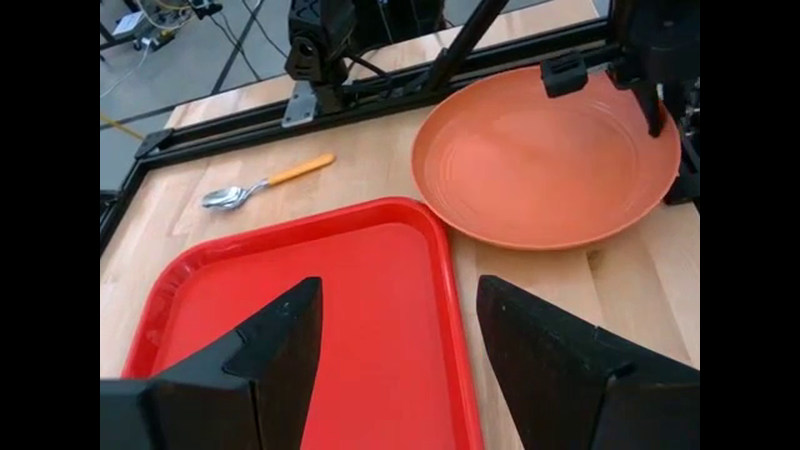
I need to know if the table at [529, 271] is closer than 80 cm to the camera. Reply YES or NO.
YES.
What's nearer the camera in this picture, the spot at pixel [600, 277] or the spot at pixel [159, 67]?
The spot at pixel [600, 277].
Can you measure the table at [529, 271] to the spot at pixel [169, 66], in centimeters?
380 cm.
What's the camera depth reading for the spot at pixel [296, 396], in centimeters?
8 cm.
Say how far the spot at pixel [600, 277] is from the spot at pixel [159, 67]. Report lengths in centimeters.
396 cm.
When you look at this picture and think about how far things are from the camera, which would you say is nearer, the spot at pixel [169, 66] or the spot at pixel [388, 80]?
The spot at pixel [388, 80].
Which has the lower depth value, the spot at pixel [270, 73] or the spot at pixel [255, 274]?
The spot at pixel [255, 274].
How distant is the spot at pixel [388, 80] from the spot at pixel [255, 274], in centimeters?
32 cm.
